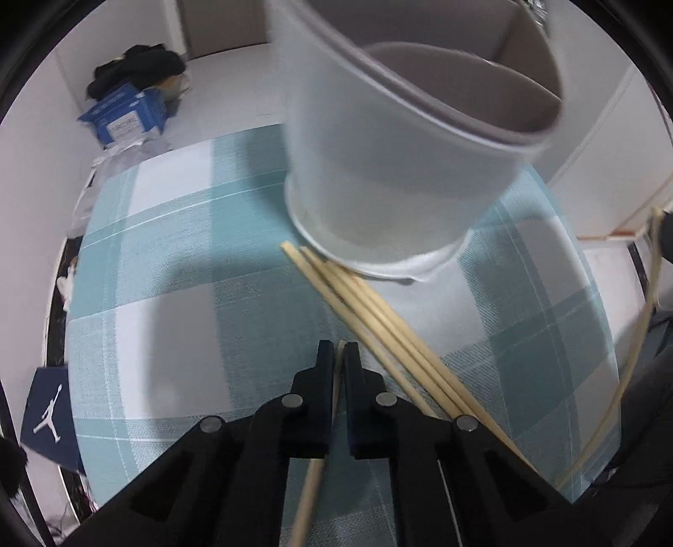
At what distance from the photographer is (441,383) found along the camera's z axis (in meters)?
0.124

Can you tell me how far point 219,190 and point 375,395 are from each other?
16.5 centimetres

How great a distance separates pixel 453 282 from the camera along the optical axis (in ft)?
0.493

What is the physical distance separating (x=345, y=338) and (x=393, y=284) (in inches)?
1.67

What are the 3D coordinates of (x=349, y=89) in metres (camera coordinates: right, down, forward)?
(0.004, -0.056, 0.058)

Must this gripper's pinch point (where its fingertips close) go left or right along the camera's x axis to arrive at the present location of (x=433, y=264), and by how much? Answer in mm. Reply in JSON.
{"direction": "right", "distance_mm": 55}

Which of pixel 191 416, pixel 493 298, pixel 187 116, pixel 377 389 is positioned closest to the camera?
pixel 377 389

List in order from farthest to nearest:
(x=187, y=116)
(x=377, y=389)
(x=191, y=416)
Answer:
(x=187, y=116) > (x=191, y=416) > (x=377, y=389)

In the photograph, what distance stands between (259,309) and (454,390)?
0.116 metres

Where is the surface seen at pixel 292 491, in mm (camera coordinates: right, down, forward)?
(-22, 104, 101)

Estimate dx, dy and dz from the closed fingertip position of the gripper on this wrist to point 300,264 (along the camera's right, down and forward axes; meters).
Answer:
(-0.020, -0.048, 0.016)

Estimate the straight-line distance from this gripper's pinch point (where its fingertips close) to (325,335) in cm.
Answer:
1.1

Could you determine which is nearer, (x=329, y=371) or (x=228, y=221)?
(x=329, y=371)

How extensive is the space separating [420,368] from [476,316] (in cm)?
5.2

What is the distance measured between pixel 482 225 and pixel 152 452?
269mm

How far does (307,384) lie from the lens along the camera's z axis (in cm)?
9.1

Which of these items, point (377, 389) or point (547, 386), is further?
point (547, 386)

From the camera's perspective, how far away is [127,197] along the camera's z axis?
16.0 centimetres

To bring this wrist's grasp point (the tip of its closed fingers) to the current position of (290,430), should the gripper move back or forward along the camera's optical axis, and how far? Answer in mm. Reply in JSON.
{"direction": "back", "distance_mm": 60}

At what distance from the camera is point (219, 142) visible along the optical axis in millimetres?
183

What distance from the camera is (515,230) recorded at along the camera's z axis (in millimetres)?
170

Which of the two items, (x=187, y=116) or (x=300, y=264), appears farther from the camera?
(x=187, y=116)

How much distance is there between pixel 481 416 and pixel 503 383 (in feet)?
0.086

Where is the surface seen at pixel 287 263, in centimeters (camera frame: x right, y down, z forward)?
(-2.7, -1.4, 14.7)

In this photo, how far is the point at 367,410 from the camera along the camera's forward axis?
3.10 inches

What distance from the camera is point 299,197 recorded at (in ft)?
0.450

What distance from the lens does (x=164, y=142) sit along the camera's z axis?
705mm
